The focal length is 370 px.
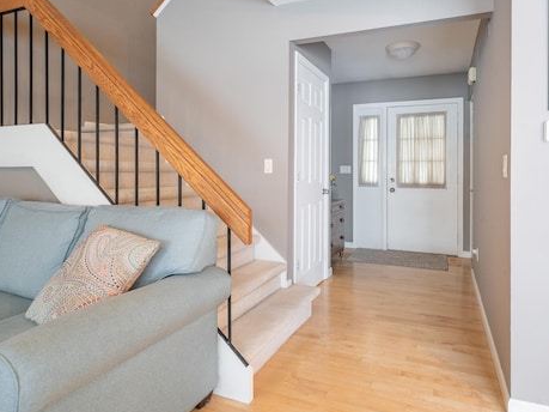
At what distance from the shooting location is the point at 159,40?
3404mm

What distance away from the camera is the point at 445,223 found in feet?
15.9

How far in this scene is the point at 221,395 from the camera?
1859 mm

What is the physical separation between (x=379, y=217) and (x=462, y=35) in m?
2.64

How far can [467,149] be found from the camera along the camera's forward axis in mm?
4639

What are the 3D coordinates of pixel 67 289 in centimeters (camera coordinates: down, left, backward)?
(31, 77, -144)

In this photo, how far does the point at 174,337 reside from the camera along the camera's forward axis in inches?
58.8

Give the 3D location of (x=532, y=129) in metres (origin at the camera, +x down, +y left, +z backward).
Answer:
(-0.34, -1.15, -1.55)

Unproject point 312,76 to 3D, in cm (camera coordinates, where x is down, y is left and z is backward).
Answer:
(-124, -37, -341)

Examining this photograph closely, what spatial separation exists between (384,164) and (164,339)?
4.37m

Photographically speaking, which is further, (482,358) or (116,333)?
(482,358)

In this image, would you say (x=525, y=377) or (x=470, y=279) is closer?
(x=525, y=377)

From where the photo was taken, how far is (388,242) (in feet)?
17.2

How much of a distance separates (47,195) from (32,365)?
170cm

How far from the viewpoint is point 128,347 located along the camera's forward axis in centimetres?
120

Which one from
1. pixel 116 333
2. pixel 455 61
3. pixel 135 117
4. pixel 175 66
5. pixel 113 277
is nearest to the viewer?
pixel 116 333

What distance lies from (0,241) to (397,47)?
3.54 m

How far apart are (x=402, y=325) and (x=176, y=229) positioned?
6.13 feet

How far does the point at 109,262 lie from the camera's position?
1.45m

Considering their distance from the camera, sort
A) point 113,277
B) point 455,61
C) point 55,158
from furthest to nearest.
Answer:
point 455,61 > point 55,158 > point 113,277

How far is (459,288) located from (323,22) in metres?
2.73

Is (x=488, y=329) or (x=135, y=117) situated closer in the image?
(x=135, y=117)

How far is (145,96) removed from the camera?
13.9 feet
